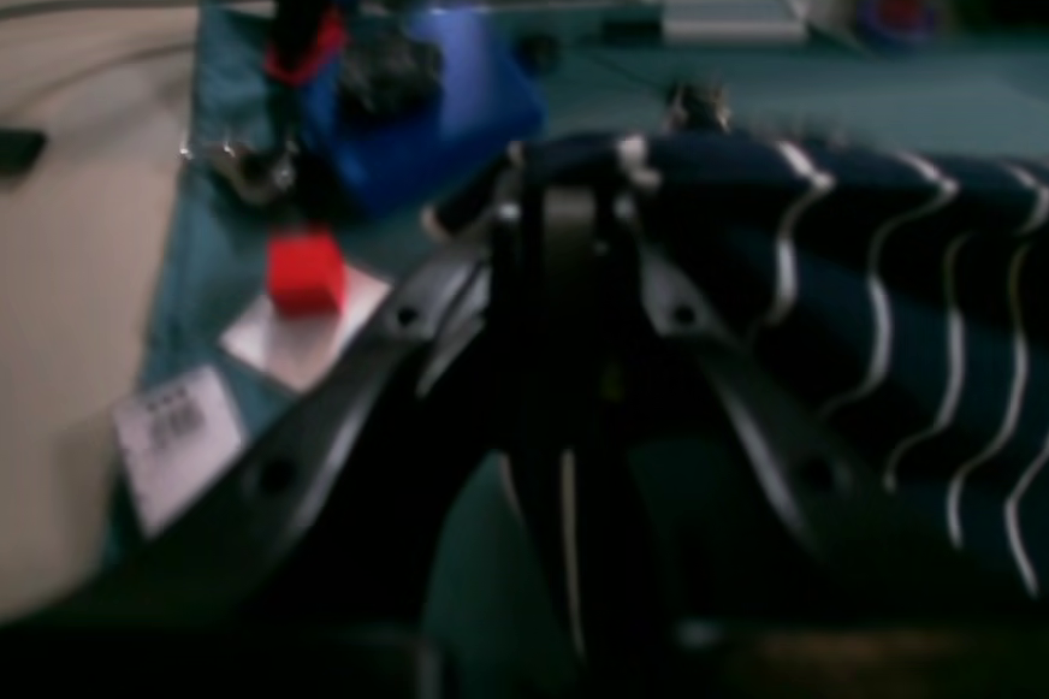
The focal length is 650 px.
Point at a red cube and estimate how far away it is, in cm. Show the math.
Position in the image: (304, 270)
Opposite edges: (302, 232), (308, 314)
Size in the image = √((308 - 302)² + (314 - 232)²) = 82 px
True size ≈ 4.3 cm
Depth = focal length · true size / size in the image = 650 · 4.3 / 82 = 34.1 cm
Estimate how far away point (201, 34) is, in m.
0.459
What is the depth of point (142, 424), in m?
0.296
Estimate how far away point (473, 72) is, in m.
0.400
